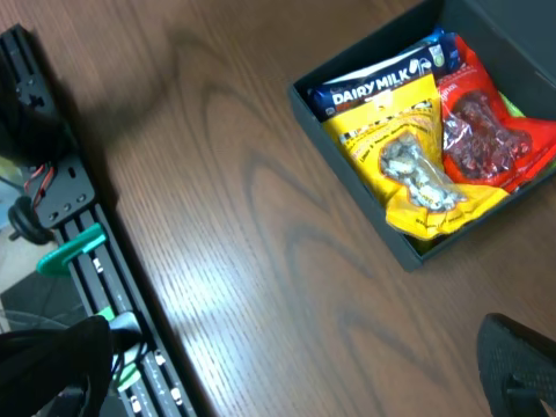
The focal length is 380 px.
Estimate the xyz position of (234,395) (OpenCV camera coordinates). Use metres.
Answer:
(-0.042, 0.181, 0.364)

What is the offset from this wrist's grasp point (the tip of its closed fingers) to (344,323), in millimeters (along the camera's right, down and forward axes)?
(62, 77, 266)

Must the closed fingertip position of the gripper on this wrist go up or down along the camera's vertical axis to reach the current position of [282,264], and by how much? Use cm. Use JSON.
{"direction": "down", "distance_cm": 2.3}

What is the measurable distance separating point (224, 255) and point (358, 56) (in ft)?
0.80

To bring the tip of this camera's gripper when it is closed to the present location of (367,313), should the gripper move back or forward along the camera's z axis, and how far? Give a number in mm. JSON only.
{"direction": "forward", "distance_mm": 265}

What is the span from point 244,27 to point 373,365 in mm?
415

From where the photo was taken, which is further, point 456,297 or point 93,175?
point 93,175

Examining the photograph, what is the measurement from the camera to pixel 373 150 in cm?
32.1

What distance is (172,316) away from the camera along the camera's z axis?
0.40 m

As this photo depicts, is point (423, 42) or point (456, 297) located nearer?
point (456, 297)

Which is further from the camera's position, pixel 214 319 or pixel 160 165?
pixel 160 165

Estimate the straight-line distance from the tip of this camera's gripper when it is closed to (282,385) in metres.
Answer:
0.29

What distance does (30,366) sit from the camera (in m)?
0.07

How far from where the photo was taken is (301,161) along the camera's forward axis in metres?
0.41

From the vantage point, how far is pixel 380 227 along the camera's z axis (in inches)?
13.44

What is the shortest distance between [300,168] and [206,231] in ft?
0.40

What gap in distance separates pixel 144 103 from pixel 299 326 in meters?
0.32

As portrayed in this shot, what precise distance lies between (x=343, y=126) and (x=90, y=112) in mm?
325

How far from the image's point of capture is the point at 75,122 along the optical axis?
1.578 feet

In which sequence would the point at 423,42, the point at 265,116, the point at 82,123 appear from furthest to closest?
the point at 82,123 > the point at 265,116 > the point at 423,42

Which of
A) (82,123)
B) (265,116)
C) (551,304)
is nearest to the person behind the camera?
(551,304)

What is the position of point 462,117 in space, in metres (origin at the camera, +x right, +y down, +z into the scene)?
(0.166, -0.082, 0.331)

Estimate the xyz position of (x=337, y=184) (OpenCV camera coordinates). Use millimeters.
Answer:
(64, -25, 397)

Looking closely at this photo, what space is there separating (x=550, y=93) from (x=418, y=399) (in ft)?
0.95

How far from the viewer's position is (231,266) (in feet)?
1.30

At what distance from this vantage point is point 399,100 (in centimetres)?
34.5

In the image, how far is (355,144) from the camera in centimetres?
33.5
